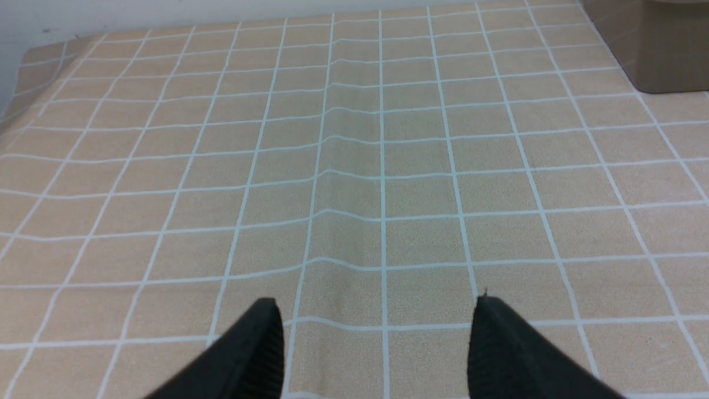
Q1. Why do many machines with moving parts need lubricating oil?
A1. Oil reduces friction between the parts, so they wear less and stay cooler.

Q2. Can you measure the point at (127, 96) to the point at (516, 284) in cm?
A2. 36.2

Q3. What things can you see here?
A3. Tan surface with pale grid lines, two black gripper fingers, brownish object in the corner

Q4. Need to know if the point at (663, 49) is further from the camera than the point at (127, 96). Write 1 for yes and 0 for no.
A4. 0

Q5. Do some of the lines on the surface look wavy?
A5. Yes, some do

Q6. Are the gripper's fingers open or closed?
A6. Open

